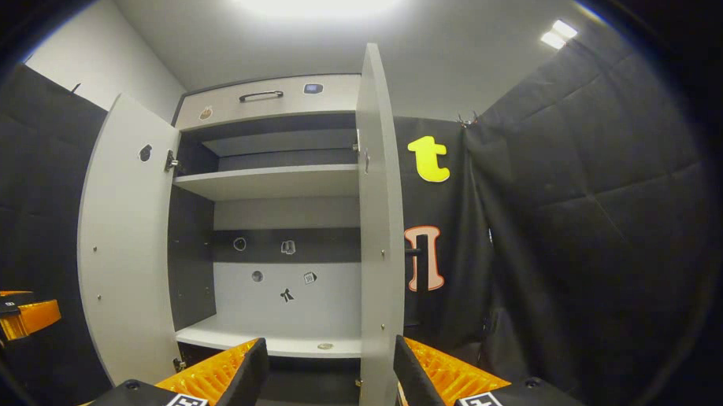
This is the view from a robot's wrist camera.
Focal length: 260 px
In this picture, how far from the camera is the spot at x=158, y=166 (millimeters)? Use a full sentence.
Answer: The spot at x=158, y=166 sits 440 mm from the camera.
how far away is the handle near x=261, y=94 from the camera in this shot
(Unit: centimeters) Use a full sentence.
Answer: The distance between the lens and the handle near x=261, y=94 is 53.3 cm.
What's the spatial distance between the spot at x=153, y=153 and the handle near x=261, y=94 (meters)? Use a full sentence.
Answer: Taking depth into account, the spot at x=153, y=153 and the handle near x=261, y=94 are 0.297 m apart.
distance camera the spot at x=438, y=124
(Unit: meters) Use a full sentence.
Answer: The camera is separated from the spot at x=438, y=124 by 1.199 m.
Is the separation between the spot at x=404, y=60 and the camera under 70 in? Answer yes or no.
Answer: yes
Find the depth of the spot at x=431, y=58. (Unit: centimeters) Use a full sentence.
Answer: From the viewpoint of this photo, the spot at x=431, y=58 is 124.6 cm away.
